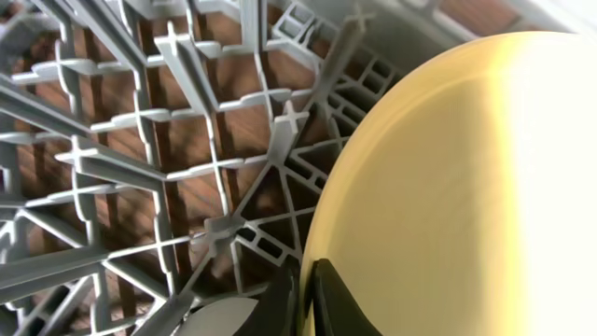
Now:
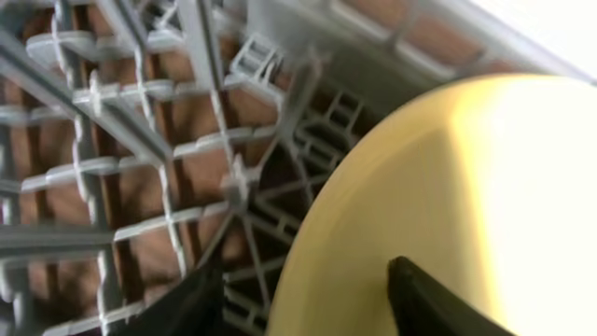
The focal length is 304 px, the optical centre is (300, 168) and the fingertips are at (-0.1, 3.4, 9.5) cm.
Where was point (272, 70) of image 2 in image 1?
[312, 34]
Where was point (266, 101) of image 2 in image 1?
[305, 64]
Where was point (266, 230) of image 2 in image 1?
[300, 180]
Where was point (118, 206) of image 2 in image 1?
[168, 155]
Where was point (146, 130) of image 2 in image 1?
[204, 78]
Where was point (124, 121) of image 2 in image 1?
[188, 67]
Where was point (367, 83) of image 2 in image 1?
[401, 49]
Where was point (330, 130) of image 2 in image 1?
[363, 93]
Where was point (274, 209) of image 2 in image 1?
[308, 164]
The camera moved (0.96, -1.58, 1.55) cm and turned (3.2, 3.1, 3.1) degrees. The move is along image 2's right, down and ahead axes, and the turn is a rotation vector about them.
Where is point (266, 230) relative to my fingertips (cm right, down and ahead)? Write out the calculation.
Same point in image 1: (300, 180)
Lens distortion: small
With the camera's turn undone = (300, 180) rotated by (-3.2, -3.1, -3.1) degrees = (285, 198)
Parallax in y = 198 − 230 = -32 px
Pixels from centre = 198 − 168 = 30 px
Depth = (focal length × move down − pixels from centre × move ahead) / parallax = (304 × (-1.58) − 30 × 1.55) / (-32) = (-480.32 − 46.5) / (-32) = -526.82 / (-32) = 16.5 cm
Right of the camera = (x − centre x) × depth / focal length = (266 − 300) × 16.5 / 304 = -1.8 cm
Down from the camera = (y − centre y) × depth / focal length = (230 − 168) × 16.5 / 304 = 3.4 cm
From the fingertips = (right, down, depth) − fingertips = (-1.8, 3.4, 16.5) − (-0.1, 3.4, 9.5) = (-1.7, 0.0, 7.0) cm
Is that point where the fingertips would close? no
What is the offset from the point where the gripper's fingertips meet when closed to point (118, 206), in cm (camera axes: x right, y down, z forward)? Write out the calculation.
Same point in image 1: (168, 155)
Lens distortion: small
With the camera's turn undone = (168, 155) rotated by (-3.2, -3.1, -3.1) degrees = (148, 180)
Parallax in x = 148 − 118 = 30 px
Pixels from centre = 148 − 300 = -152 px
Depth = (focal length × move right − pixels from centre × move ahead) / parallax = (304 × 0.96 − (-152) × 1.55) / 30 = (291.84 − (-235.6)) / 30 = 527.44 / 30 = 17.6 cm
Right of the camera ≈ -10.7 cm
Down from the camera ≈ 2.2 cm
From the fingertips = (right, down, depth) − fingertips = (-10.7, 2.2, 17.6) − (-0.1, 3.4, 9.5) = (-10.6, -1.2, 8.1) cm
Is that point where the fingertips would close? no
